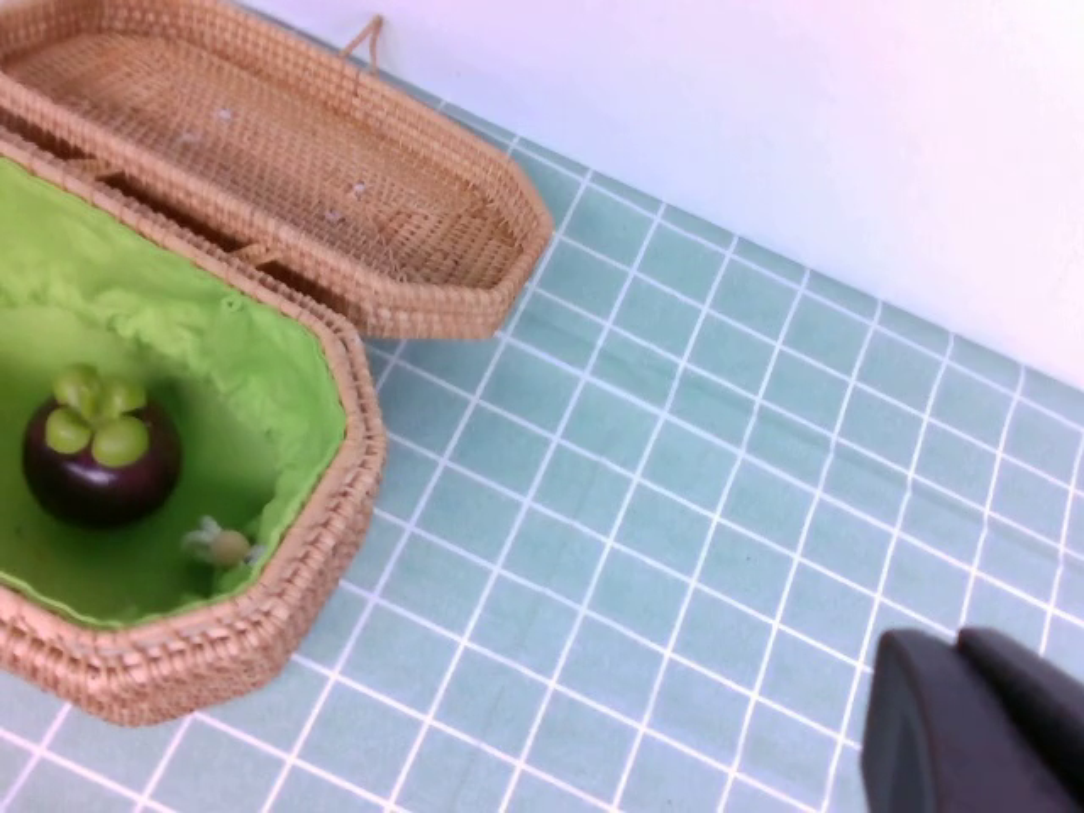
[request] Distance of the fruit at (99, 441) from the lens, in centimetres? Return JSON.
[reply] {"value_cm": 48.3}
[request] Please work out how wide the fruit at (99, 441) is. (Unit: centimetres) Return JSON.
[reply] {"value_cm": 7.2}
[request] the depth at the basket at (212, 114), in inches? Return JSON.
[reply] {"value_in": 23.6}
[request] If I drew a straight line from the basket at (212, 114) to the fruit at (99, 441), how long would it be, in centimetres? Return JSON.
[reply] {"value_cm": 22.3}
